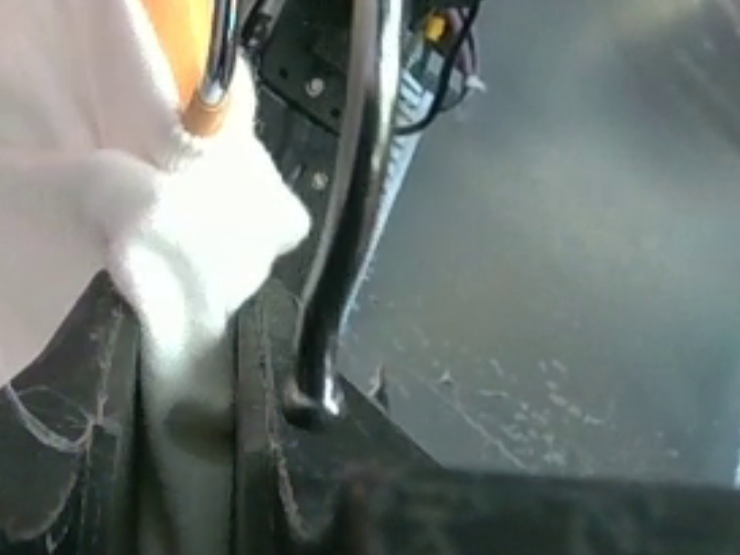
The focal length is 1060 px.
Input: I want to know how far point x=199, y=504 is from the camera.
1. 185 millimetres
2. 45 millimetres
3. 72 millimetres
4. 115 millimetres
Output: 4. 115 millimetres
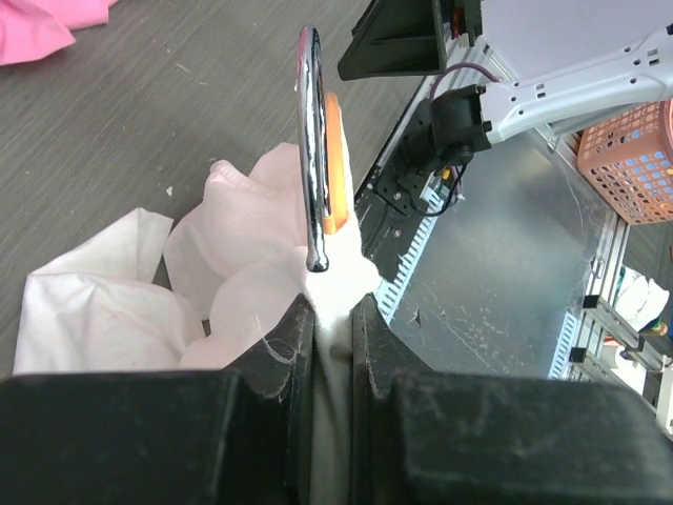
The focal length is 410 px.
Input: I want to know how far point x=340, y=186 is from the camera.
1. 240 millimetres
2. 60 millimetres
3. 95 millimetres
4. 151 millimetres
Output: 4. 151 millimetres
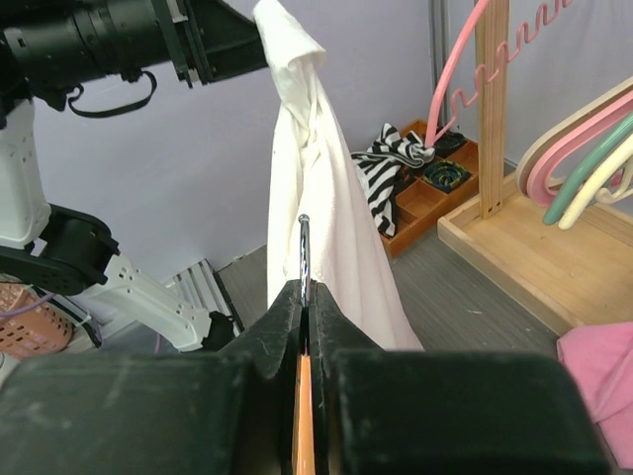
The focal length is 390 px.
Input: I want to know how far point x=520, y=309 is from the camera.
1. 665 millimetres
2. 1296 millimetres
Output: 1. 665 millimetres
